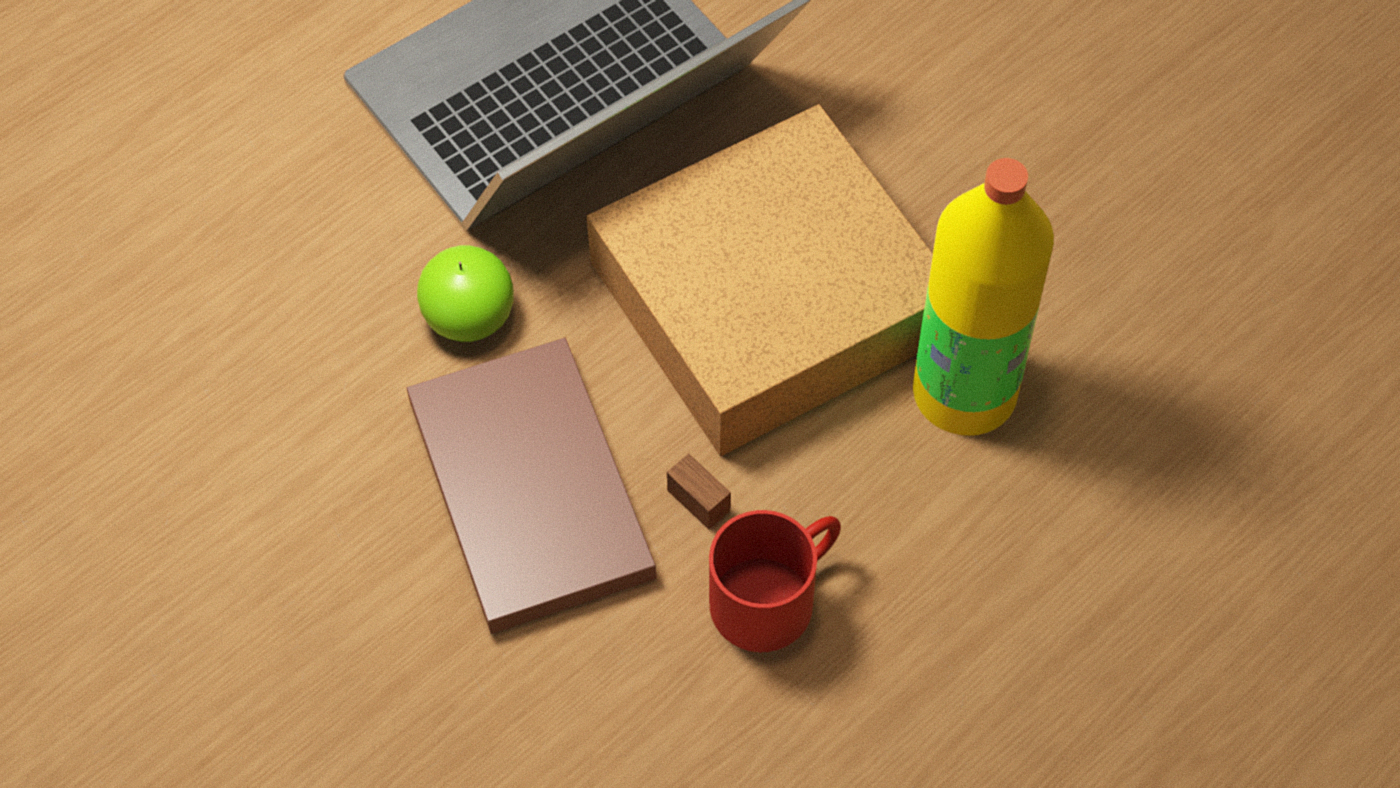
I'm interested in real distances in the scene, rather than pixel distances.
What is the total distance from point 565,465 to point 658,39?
454mm

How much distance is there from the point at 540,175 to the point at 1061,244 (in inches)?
18.01

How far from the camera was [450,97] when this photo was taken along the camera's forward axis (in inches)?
79.84

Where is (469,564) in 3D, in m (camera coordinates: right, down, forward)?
(-0.183, 0.135, 1.783)

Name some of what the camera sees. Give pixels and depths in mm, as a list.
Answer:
- laptop (542, 88): 2032 mm
- box (766, 277): 1858 mm

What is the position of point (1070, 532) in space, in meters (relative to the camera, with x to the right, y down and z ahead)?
(0.300, 0.112, 1.823)

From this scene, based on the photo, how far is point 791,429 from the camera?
1.871m

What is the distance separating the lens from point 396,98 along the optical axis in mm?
2029

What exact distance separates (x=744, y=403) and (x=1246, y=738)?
469 mm

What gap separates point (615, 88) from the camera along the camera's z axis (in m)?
2.033

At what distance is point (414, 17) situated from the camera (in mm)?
2090

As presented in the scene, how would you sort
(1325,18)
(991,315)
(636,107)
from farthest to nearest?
(1325,18) → (636,107) → (991,315)

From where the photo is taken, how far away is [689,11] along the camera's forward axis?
207.7 cm

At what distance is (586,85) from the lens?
2.035 metres

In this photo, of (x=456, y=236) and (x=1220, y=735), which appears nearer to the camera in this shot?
(x=1220, y=735)

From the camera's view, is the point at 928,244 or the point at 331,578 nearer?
the point at 331,578

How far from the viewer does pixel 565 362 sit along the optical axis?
73.82 inches

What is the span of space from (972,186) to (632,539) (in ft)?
1.527
